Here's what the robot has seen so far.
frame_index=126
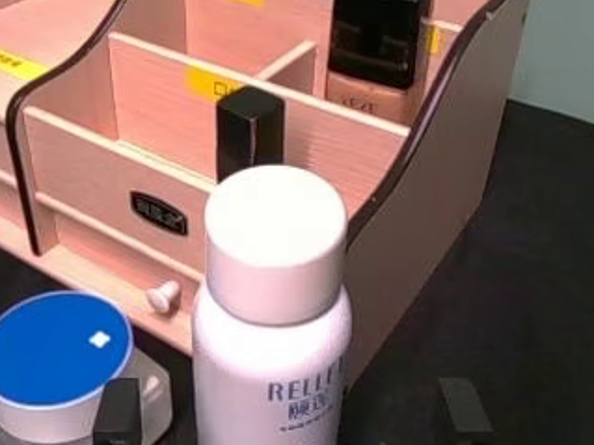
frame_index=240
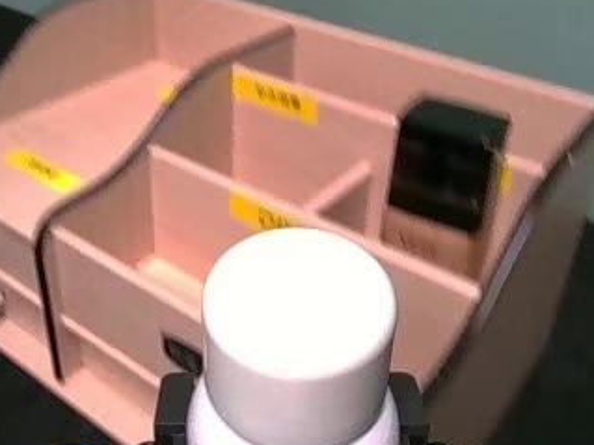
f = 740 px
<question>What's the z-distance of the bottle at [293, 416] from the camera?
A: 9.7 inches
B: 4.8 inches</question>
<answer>B: 4.8 inches</answer>
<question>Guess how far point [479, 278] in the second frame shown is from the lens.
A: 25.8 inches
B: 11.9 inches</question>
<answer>B: 11.9 inches</answer>
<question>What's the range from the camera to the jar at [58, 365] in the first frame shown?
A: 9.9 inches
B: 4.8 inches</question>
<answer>A: 9.9 inches</answer>
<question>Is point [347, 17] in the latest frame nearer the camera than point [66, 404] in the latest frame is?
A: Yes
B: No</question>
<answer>B: No</answer>
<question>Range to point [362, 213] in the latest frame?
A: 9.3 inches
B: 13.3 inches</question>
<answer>B: 13.3 inches</answer>
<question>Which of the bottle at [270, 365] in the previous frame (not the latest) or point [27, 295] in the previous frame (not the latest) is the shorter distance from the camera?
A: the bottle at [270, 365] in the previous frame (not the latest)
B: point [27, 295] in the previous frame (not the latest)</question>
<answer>A: the bottle at [270, 365] in the previous frame (not the latest)</answer>
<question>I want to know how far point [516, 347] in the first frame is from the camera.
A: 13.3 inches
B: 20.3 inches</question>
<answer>A: 13.3 inches</answer>
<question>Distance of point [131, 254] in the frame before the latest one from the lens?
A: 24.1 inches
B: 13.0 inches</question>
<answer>B: 13.0 inches</answer>
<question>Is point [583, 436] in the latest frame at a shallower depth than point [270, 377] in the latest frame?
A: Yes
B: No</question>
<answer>B: No</answer>
